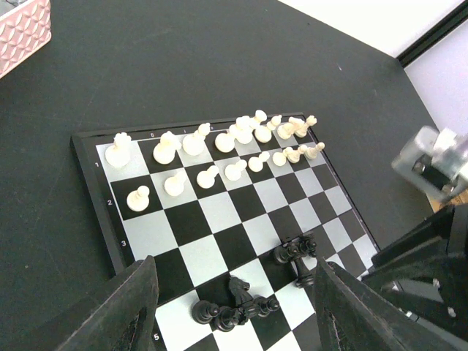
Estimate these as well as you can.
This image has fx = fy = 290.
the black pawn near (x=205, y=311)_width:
1.6 centimeters
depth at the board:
23.1 centimeters
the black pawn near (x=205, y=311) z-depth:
19.6 centimeters
